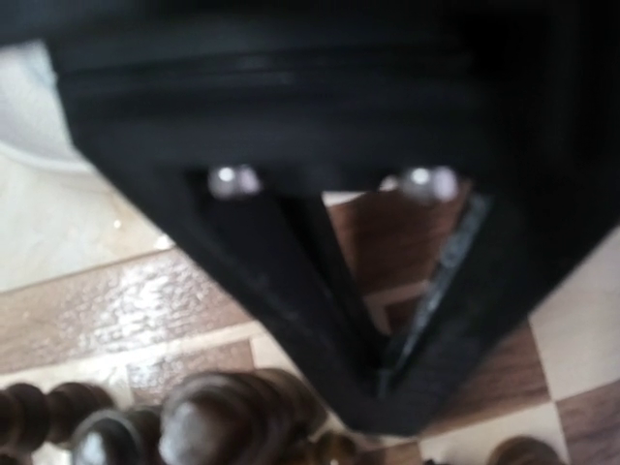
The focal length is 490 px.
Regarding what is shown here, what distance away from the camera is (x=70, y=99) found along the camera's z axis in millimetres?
48

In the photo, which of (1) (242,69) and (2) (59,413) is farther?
(2) (59,413)

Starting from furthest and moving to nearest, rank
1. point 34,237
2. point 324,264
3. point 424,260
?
1. point 34,237
2. point 424,260
3. point 324,264

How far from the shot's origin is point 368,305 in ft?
0.354

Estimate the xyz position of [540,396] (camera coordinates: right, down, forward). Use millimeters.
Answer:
(51, 35, 98)

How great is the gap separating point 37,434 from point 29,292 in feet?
0.158

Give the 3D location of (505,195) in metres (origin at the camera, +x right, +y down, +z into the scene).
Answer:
(0.019, -0.004, 0.044)

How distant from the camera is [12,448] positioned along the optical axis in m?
0.078

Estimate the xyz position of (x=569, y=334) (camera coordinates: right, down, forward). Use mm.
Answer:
(58, 22, 100)

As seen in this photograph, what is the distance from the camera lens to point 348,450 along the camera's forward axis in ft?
0.296

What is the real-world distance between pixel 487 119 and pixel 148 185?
37 millimetres

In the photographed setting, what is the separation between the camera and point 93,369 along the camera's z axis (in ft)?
0.366

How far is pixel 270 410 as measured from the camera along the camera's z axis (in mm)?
63

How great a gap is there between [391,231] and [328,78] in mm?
75

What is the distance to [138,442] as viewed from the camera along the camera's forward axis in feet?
0.206

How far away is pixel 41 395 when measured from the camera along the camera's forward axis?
3.41 inches

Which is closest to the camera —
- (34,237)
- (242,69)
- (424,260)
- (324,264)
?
(242,69)

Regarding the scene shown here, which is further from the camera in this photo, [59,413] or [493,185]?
[59,413]

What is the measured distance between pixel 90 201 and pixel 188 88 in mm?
121

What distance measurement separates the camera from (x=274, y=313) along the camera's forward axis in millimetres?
72

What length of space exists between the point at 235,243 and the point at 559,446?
8.4 centimetres
